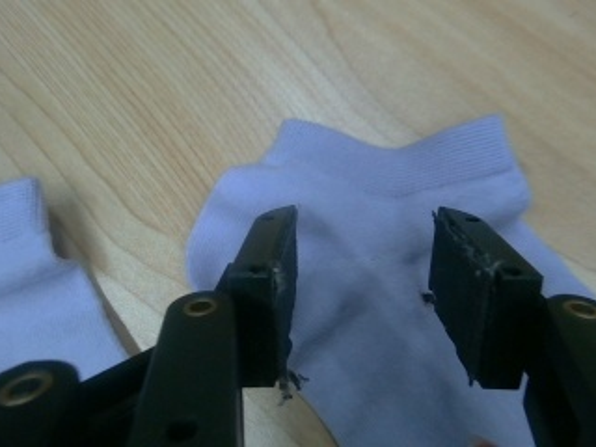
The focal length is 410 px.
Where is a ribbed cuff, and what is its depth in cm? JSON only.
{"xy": [464, 153], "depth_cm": 10.8}
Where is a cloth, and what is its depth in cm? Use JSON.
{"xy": [388, 392], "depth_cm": 10.8}
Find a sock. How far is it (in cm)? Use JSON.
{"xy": [17, 311], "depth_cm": 11.5}
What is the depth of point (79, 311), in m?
0.12
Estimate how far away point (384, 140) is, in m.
0.13
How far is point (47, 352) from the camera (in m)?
0.11
